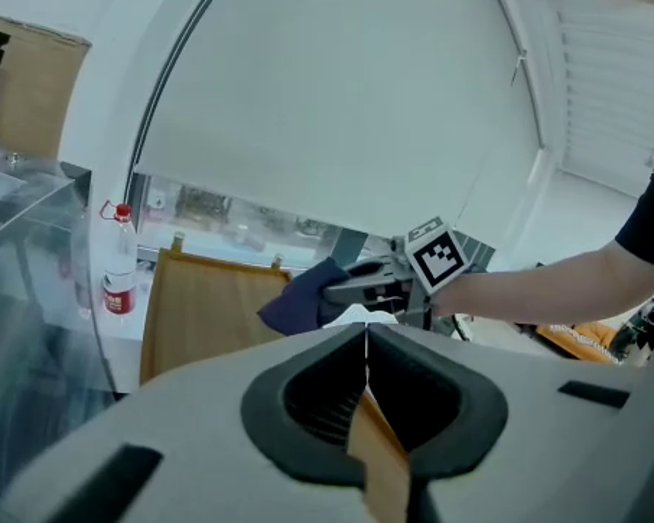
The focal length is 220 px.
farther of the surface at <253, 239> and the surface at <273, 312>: surface at <253, 239>
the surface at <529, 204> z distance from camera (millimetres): 2173
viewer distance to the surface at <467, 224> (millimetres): 1566
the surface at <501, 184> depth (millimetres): 1631
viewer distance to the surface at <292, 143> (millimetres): 639
